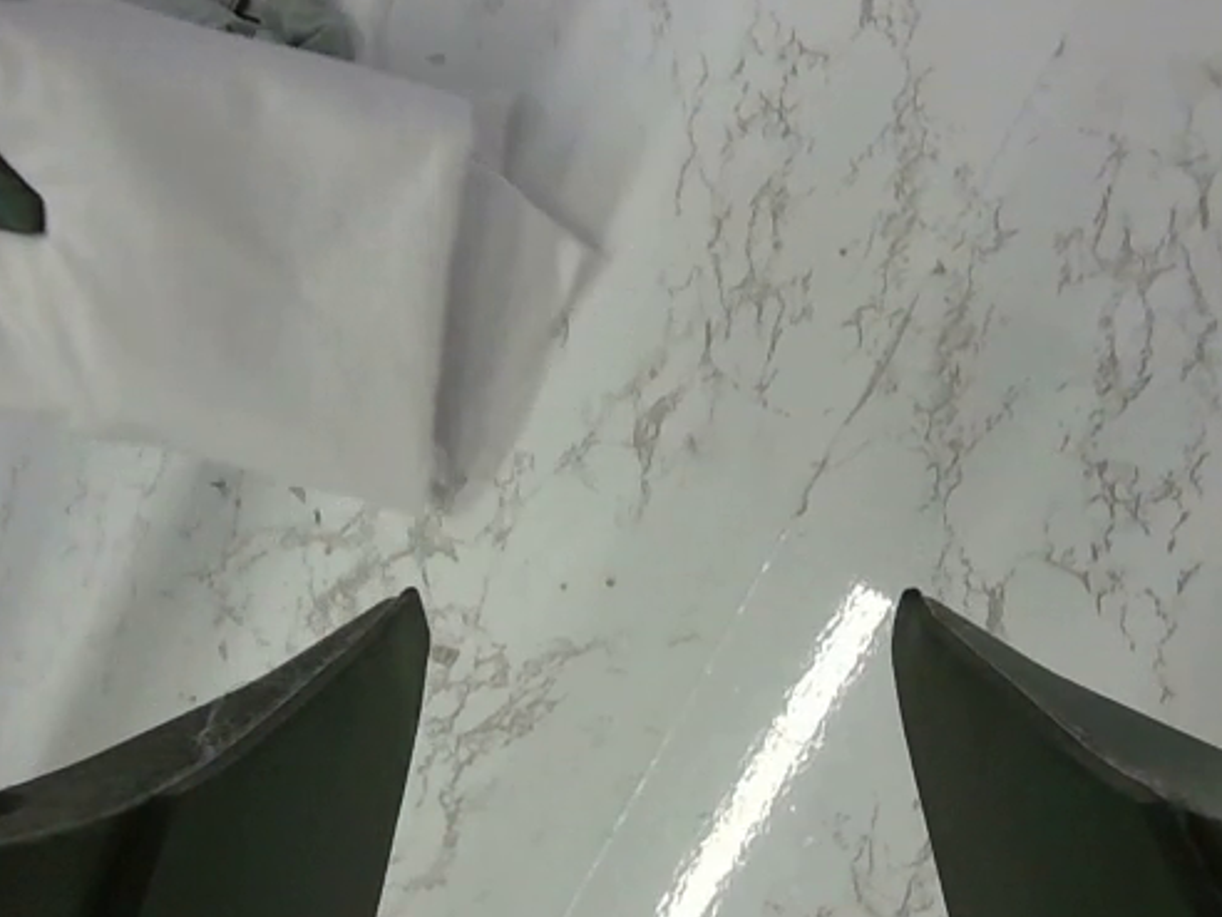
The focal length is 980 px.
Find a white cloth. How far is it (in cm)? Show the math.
Pixel: (229, 299)
Opposite edges: (196, 454), (295, 51)
Size in pixels = √((295 - 196)² + (454 - 51)²) = 415 px
True size ≈ 15.5 cm
Distance from the camera = focal length × true size / size in pixels = 980 × 15.5 / 415 = 36.6 cm
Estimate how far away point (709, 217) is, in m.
0.38
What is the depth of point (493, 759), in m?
0.39
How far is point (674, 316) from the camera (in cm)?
38.5
